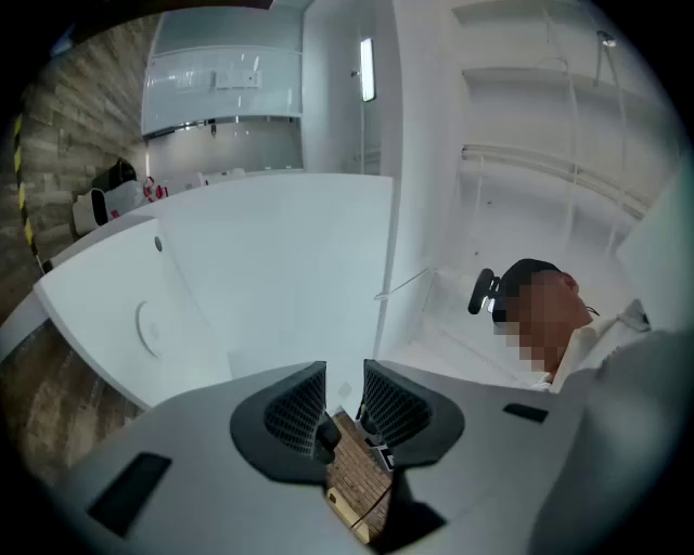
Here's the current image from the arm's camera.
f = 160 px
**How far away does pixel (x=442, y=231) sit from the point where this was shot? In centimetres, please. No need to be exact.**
around 203 cm

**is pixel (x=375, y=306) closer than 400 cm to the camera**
yes

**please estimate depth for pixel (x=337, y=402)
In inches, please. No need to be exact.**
around 83 in

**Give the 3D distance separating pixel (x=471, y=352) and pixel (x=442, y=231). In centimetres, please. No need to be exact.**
around 209 cm

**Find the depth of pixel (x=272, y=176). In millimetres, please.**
around 704 mm

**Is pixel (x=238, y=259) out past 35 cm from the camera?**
yes

